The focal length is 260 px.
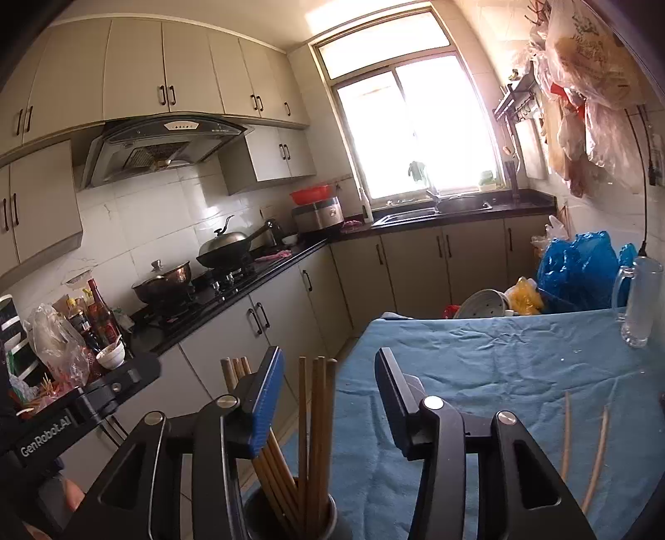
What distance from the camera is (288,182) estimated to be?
1981mm

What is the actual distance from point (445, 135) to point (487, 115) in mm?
391

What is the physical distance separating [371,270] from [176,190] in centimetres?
131.8

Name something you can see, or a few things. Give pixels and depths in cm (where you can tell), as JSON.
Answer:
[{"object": "metal bowl", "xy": [486, 305], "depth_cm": 75.3}, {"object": "cloth", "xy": [498, 366], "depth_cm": 33.9}, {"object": "black counter", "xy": [249, 273]}, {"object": "glass mug", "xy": [638, 303]}]

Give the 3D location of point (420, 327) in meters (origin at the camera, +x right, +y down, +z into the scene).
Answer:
(0.199, 0.086, 0.518)

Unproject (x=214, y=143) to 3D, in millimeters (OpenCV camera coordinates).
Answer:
(-627, -801, 1154)

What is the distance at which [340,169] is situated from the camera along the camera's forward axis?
195.3 cm

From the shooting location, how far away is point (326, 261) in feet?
5.303

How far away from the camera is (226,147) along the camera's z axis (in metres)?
1.446

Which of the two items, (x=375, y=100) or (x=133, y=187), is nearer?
(x=133, y=187)

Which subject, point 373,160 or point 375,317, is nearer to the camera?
point 375,317

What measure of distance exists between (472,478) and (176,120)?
4.563ft

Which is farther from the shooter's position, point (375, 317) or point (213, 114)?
point (375, 317)

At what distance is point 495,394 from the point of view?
29.4 cm

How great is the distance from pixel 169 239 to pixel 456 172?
199.5 cm

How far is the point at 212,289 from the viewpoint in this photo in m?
1.138

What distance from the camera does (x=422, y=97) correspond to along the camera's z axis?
1456mm

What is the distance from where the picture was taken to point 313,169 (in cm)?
201.4
